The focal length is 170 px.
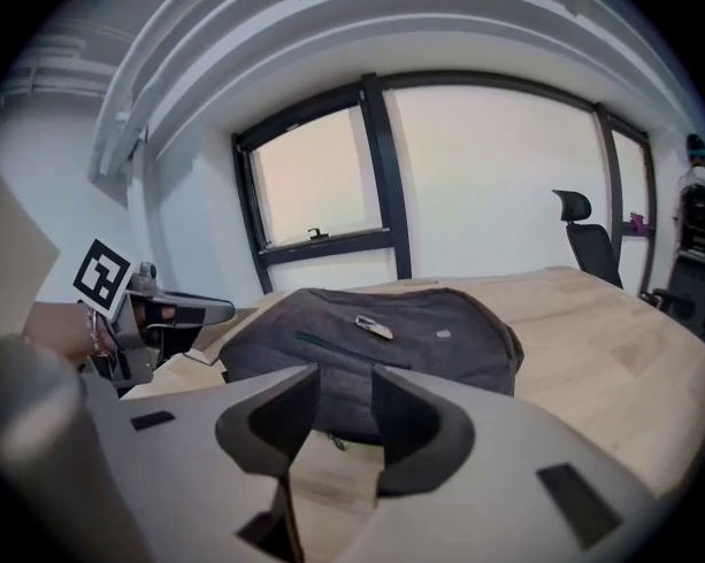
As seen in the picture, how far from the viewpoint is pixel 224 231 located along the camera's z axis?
81.9 cm

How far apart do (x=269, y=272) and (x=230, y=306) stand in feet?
3.341

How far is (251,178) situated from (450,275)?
51.94 inches

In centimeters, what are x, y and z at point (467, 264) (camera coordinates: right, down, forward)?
(61.3, -8.9, 82.9)

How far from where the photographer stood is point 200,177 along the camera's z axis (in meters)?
0.650

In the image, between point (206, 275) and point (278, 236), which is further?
point (278, 236)

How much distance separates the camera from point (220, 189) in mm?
771

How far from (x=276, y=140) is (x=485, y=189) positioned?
3.939 ft

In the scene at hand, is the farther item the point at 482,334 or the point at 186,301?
the point at 482,334

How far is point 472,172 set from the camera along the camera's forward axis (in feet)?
2.226

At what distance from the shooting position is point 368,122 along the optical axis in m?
0.665

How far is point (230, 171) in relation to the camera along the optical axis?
0.821 metres

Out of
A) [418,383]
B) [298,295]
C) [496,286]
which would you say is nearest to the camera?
[418,383]

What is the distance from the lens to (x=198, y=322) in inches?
5.84

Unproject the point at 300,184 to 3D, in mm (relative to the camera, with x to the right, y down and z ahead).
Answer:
(-299, -567, 908)

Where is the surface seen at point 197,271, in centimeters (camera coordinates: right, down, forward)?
(-86.2, -5.5, 76.8)

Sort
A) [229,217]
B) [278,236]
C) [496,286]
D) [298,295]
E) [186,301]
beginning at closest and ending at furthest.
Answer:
[186,301], [298,295], [496,286], [229,217], [278,236]

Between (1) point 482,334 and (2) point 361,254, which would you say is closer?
(1) point 482,334

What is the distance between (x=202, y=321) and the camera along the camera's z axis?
6.01 inches

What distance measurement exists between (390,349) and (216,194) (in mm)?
1120

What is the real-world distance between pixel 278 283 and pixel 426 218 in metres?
0.983

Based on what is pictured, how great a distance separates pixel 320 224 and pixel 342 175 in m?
0.303

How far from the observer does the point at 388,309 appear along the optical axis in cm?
36.7
